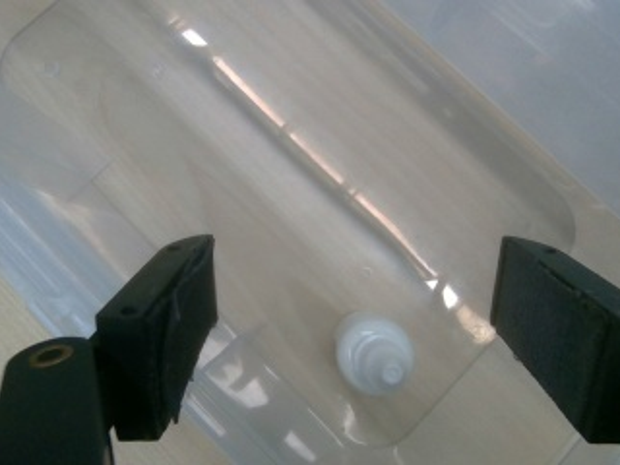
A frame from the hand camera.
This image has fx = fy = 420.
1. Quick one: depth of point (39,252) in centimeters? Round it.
14 cm.
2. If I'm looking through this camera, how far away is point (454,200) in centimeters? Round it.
23 cm.
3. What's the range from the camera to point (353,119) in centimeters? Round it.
24 cm.
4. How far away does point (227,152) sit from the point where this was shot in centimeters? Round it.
23 cm.
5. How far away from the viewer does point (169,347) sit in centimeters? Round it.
7 cm.
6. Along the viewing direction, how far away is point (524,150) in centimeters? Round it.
24 cm.
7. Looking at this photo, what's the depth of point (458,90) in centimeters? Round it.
24 cm.
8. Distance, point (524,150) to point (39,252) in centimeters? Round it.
24 cm.
